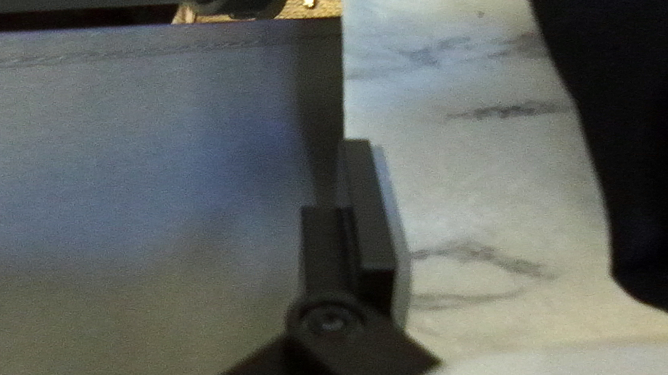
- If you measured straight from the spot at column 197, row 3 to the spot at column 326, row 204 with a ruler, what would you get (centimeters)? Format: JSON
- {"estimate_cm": 8.6}
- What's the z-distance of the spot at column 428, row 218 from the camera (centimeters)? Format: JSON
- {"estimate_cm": 21.7}
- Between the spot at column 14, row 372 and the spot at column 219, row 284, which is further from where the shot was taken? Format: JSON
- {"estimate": "spot at column 219, row 284"}
